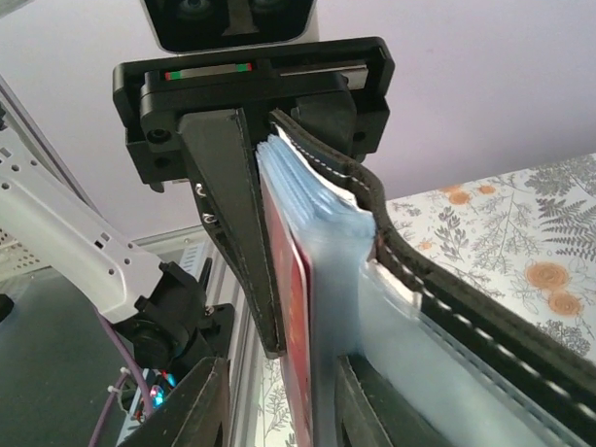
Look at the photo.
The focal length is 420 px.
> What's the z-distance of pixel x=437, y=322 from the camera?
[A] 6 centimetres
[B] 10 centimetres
A
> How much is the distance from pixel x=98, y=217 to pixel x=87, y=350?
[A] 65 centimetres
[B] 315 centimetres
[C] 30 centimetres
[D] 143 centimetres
C
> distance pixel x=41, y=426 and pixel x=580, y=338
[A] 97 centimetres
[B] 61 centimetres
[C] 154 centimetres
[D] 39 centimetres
B
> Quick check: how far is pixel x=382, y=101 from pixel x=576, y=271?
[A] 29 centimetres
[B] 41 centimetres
B
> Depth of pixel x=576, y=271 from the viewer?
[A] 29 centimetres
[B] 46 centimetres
B
